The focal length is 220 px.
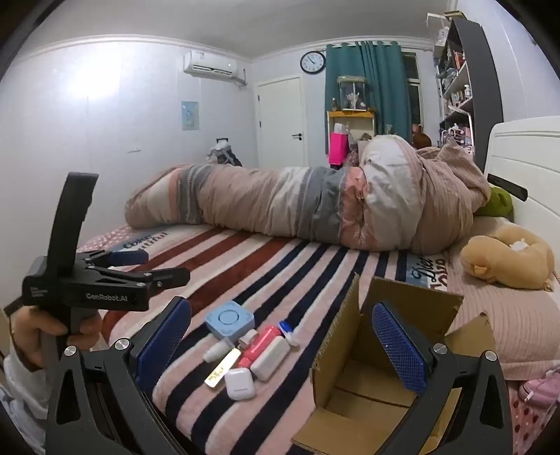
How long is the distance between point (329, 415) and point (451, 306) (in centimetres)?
18.8

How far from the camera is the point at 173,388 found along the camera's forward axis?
0.260 m

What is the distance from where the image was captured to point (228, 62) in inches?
91.38

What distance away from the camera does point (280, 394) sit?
26.5 centimetres

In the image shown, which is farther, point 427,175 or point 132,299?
point 427,175

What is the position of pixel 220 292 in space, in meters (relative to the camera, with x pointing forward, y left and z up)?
(0.506, 0.147, -0.132)

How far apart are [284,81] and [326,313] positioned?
3.506 meters

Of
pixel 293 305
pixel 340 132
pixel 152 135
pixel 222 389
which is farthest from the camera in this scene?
pixel 340 132

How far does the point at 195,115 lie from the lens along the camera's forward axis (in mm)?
2357

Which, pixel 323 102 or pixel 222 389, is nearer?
pixel 222 389

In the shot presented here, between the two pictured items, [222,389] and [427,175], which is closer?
[222,389]

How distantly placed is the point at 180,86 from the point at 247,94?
1.302 meters

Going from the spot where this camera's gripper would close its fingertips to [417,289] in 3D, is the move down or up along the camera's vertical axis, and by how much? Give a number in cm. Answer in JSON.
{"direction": "down", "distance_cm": 2.4}

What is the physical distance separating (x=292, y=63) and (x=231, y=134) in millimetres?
1535

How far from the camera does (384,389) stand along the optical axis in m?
0.245

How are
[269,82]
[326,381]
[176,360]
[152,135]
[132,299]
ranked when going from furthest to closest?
1. [269,82]
2. [152,135]
3. [176,360]
4. [326,381]
5. [132,299]

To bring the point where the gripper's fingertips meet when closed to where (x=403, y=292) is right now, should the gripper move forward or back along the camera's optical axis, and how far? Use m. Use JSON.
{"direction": "forward", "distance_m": 0.097}

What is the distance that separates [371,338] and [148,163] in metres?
2.583

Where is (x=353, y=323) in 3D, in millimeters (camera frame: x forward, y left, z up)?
(251, -94, -108)

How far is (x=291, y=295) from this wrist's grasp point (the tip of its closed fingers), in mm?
377

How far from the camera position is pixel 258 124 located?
3.288 metres

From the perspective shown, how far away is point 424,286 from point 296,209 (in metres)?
0.455

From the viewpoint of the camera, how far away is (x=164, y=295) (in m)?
0.489

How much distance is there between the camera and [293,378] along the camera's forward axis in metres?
0.293

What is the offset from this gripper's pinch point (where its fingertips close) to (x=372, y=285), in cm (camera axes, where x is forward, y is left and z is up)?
(11.6, -11.4, -2.1)

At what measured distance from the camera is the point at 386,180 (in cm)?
53.6

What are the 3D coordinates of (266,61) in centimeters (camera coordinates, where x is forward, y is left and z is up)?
(268.7, 22.3, 294.8)
